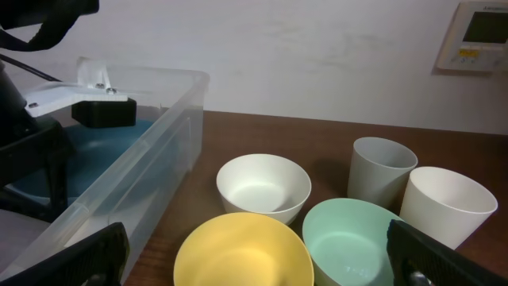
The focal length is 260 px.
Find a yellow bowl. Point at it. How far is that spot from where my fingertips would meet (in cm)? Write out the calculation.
Where the fingertips would meet: pixel (251, 236), depth ≈ 9.5 cm
Yellow bowl: pixel (242, 250), depth ≈ 27.9 cm
Ahead = object depth - fingertip depth = 27.9 - 9.5 = 18.4 cm
Right of the fingertips ≈ -1.0 cm
Down from the fingertips ≈ 8.3 cm
Total distance = √(ahead² + right² + down²) = √(18.4² + (-1.0)² + 8.3²) = 20.2 cm
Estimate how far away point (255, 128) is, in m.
0.56
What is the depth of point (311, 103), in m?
0.60
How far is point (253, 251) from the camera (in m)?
0.28
